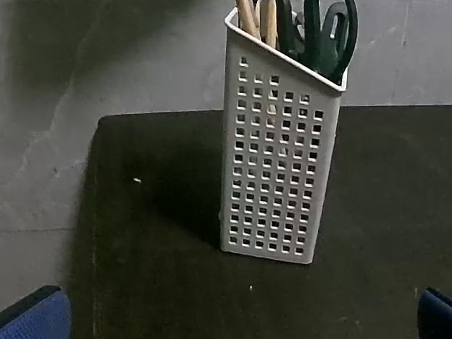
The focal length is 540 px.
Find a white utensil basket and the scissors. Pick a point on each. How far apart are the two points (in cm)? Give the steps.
White utensil basket: at (283, 111), depth ≈ 34.3 cm
Scissors: at (323, 46), depth ≈ 37.3 cm
Offset across the image ≈ 5.8 cm
Depth offset = 37.3 − 34.3 = 3.0 cm
Straight-line distance = √(offset across the image² + depth offset²) = √(5.8² + 3.0²) = 6.5 cm
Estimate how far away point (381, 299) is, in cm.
37.0
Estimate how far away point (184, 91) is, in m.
0.633
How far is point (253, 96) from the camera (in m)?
0.342
